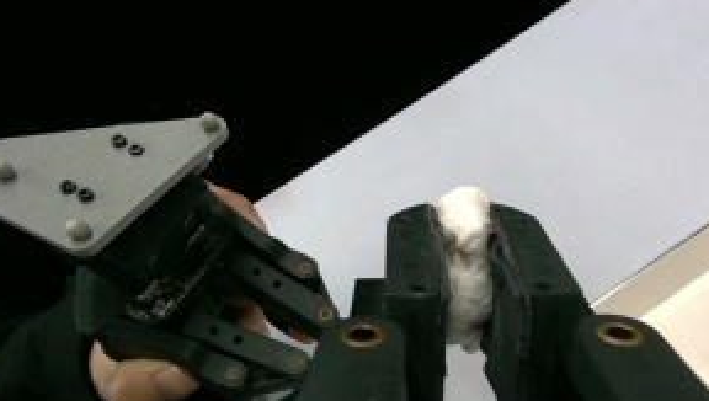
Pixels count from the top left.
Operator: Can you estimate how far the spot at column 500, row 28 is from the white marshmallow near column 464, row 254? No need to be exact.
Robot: It comes to 106 centimetres.
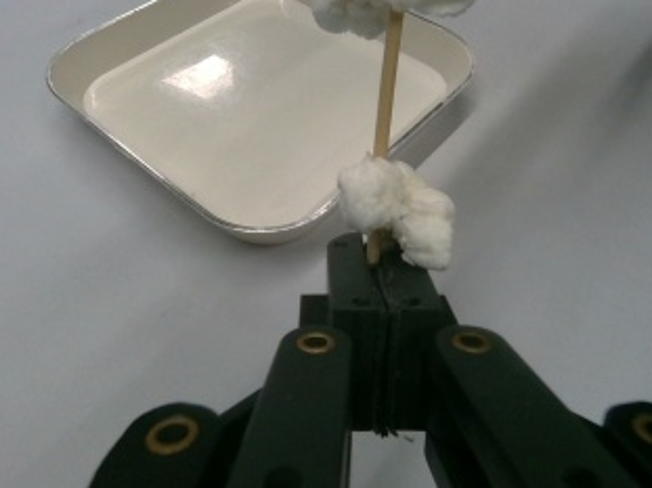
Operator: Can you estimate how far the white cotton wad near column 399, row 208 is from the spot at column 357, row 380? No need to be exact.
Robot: It comes to 3 centimetres.
